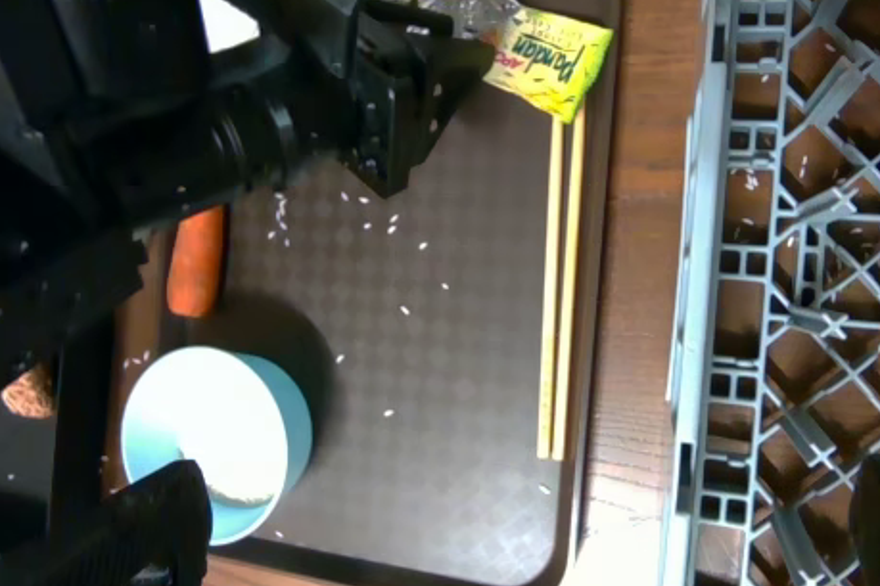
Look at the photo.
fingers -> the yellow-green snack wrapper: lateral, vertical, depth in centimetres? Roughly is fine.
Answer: 1 centimeter to the right; 5 centimeters up; 31 centimeters forward
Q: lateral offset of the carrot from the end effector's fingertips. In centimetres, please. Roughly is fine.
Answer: 22 centimeters to the left
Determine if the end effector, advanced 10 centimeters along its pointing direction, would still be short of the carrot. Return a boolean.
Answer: true
